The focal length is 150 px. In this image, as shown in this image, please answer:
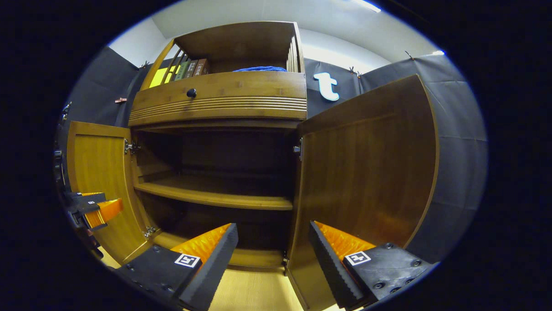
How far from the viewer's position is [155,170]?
440 mm

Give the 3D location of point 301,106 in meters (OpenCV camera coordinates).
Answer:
(0.060, -0.131, 0.322)

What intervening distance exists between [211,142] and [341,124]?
2.094 feet

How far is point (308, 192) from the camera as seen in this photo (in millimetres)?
278

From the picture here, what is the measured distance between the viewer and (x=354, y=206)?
0.471 feet

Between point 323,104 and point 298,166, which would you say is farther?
point 323,104

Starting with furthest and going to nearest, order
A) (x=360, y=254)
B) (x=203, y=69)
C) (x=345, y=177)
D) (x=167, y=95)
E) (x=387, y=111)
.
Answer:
(x=203, y=69), (x=167, y=95), (x=345, y=177), (x=387, y=111), (x=360, y=254)

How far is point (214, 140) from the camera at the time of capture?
2.200 feet

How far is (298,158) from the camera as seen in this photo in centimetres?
32.9

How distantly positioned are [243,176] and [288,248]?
435 mm

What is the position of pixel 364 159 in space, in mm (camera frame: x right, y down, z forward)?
(95, 4, 136)

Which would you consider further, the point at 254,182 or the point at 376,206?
the point at 254,182

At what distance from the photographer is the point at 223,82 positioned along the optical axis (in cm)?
30.8

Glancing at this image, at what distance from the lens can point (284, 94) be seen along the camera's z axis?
1.048 feet

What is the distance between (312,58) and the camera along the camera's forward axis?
3.108 feet

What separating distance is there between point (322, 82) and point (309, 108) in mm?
294

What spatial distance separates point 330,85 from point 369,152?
1044mm
